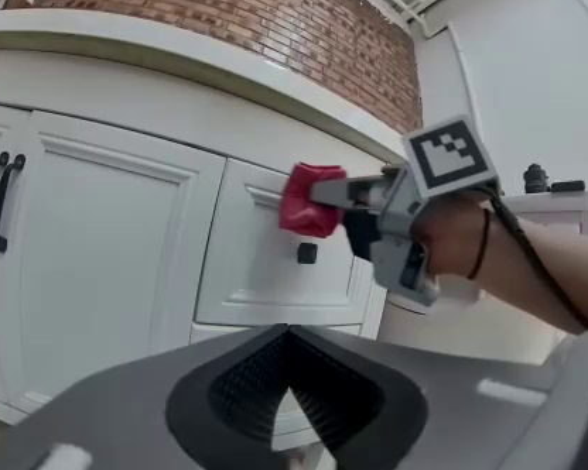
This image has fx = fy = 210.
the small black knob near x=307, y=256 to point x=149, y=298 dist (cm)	21.9
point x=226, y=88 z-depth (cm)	24.6
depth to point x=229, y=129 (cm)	26.1
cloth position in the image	x=306, y=205
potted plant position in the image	No potted plant visible.
